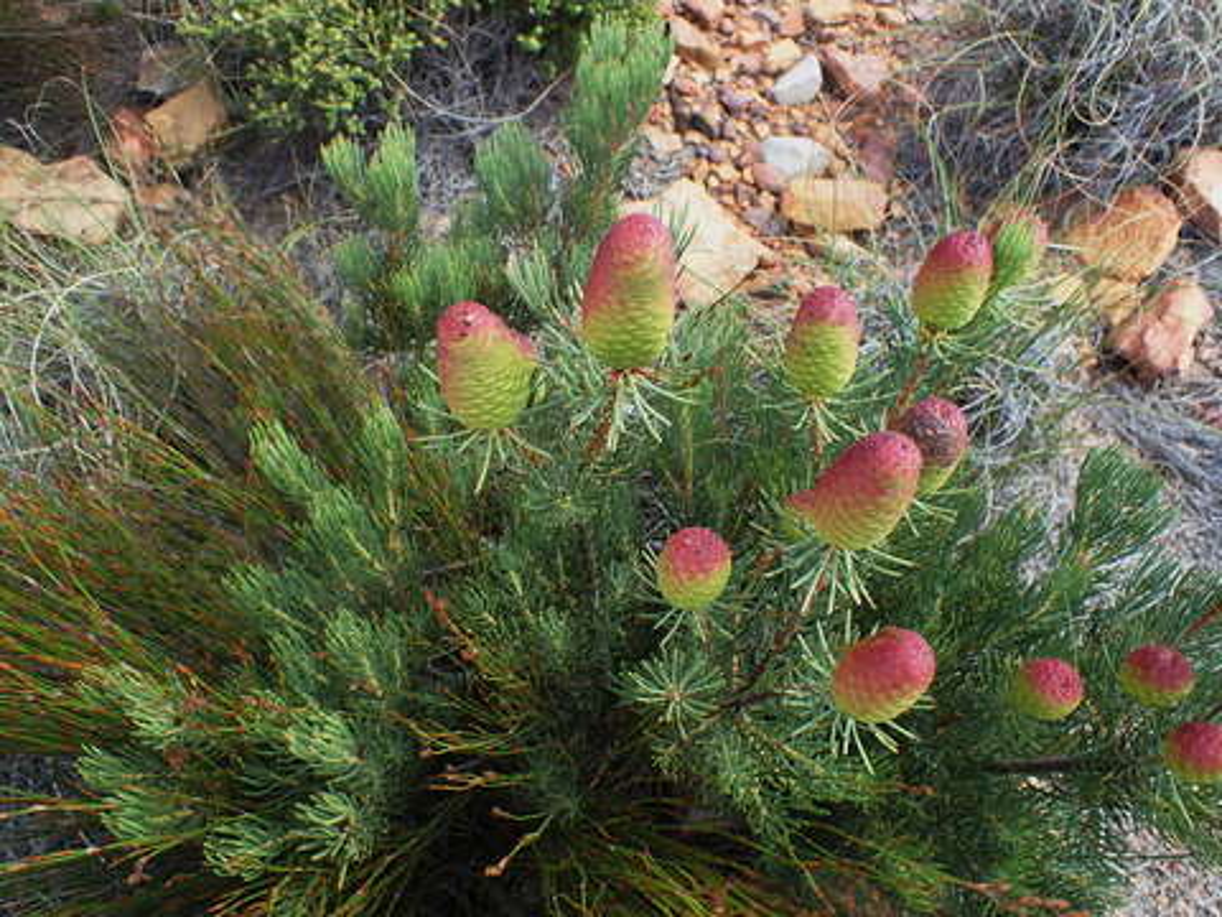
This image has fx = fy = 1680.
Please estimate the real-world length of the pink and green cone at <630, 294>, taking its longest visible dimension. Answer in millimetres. It comes to about 43 mm.
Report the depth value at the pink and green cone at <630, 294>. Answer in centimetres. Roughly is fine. I'd estimate 47 cm.
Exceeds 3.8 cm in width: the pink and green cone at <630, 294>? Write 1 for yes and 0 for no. 0
